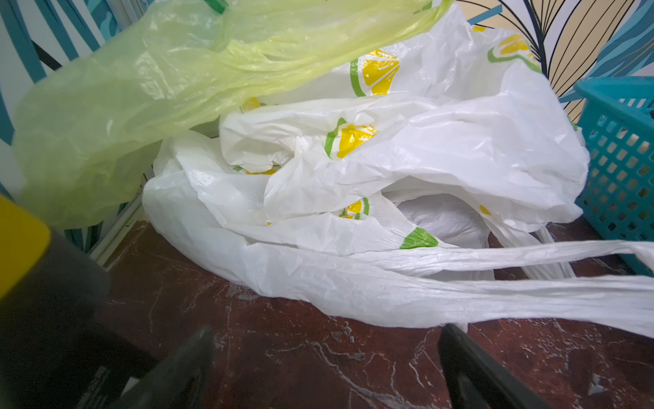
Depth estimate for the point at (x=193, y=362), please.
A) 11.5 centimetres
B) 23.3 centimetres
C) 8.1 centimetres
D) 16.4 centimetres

C) 8.1 centimetres

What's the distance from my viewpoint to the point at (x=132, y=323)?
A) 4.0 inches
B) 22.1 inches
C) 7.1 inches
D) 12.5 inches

C) 7.1 inches

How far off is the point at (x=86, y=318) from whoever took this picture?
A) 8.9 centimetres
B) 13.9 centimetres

A) 8.9 centimetres

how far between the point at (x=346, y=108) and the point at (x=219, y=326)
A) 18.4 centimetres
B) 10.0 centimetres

A) 18.4 centimetres

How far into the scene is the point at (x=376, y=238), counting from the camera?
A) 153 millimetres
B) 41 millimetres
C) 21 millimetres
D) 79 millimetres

A) 153 millimetres

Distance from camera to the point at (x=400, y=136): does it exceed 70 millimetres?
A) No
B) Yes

B) Yes

